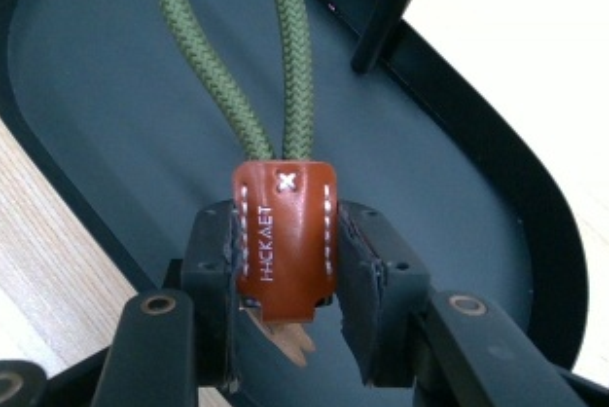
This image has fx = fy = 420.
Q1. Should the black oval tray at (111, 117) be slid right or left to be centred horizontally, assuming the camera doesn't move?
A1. right

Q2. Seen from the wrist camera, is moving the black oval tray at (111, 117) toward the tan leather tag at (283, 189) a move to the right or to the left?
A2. right

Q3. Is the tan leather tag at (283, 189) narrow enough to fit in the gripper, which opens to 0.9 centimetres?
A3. no

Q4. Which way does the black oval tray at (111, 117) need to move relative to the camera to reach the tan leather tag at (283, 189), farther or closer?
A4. closer

